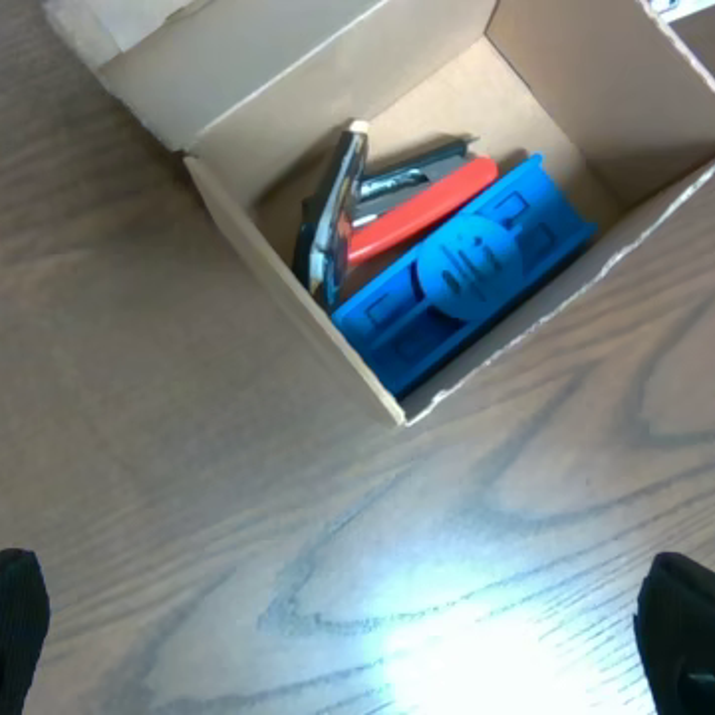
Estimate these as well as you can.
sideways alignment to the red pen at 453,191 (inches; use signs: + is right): 2.4
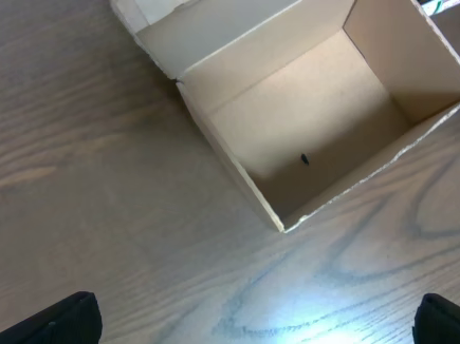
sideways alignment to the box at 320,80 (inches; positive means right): 2.7
